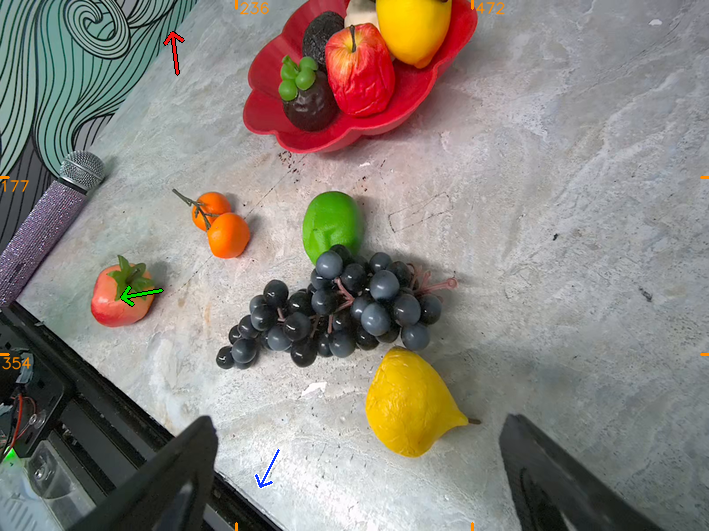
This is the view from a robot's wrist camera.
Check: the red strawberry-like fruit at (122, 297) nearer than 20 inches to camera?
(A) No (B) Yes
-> (B) Yes
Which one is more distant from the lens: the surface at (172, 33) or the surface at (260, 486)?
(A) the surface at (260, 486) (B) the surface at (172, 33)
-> (B) the surface at (172, 33)
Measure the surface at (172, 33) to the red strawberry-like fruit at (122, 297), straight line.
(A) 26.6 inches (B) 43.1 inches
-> (A) 26.6 inches
